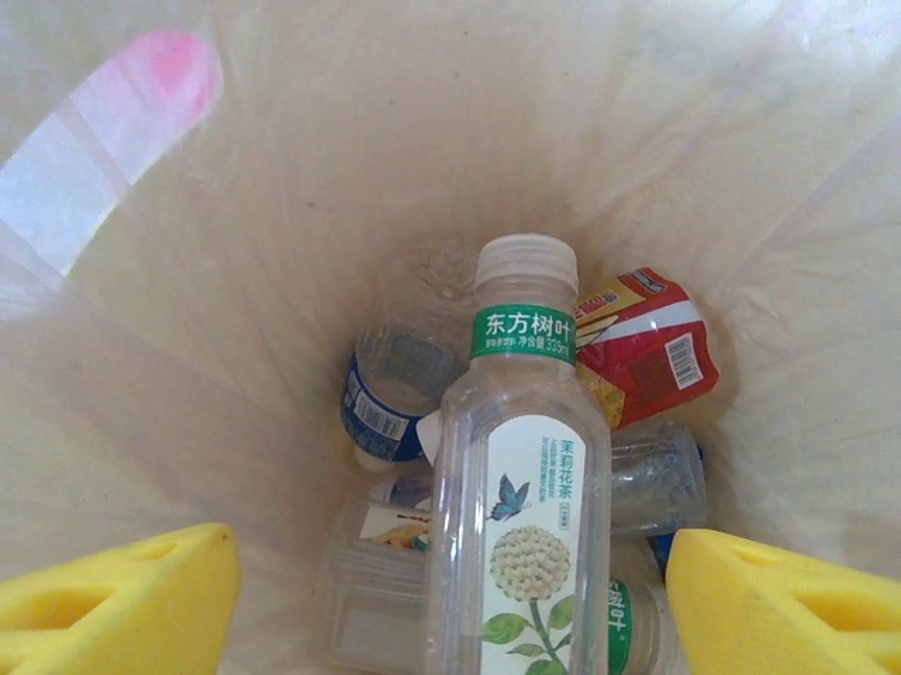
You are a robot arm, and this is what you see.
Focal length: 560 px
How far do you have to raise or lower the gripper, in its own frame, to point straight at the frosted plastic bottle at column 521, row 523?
0.9 in down
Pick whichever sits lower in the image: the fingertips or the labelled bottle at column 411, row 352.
the fingertips
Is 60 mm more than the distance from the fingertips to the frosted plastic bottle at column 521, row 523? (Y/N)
Y
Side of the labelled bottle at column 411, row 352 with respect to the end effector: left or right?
left
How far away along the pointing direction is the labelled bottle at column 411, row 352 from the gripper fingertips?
approx. 7.5 in
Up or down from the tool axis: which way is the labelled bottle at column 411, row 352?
down
